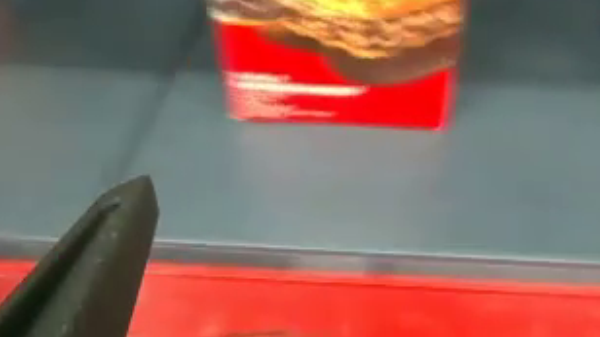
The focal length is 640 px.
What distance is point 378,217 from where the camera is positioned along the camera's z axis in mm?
246

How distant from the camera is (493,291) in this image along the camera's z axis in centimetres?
21.6

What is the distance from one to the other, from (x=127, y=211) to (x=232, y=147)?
0.585ft

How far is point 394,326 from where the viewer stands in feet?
0.745

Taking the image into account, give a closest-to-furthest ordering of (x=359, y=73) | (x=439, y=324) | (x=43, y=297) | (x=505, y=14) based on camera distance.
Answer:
1. (x=43, y=297)
2. (x=439, y=324)
3. (x=359, y=73)
4. (x=505, y=14)

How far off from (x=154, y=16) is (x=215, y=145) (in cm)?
13.5

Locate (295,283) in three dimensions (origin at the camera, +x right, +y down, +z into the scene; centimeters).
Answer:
(-0.1, 4.1, 22.9)

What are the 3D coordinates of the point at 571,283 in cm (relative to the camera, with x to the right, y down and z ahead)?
(9.6, 4.0, 21.4)

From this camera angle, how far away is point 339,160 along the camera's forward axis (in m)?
0.275

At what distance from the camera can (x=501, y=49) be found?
34.2cm

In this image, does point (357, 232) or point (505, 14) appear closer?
point (357, 232)

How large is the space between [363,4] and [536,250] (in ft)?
0.389

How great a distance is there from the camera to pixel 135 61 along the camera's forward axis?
1.155 feet

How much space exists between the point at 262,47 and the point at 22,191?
4.54 inches

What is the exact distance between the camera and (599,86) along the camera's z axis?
0.307 m

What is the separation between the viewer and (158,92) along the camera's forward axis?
328mm

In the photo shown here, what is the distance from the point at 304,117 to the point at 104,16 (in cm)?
16.5

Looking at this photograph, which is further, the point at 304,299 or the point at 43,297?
the point at 304,299

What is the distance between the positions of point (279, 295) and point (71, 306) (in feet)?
0.478

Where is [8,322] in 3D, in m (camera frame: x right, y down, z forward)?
(-0.038, 0.020, 0.086)

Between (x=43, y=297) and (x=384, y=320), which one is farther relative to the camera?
(x=384, y=320)

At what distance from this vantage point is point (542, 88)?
0.309 m

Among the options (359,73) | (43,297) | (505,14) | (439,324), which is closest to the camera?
(43,297)
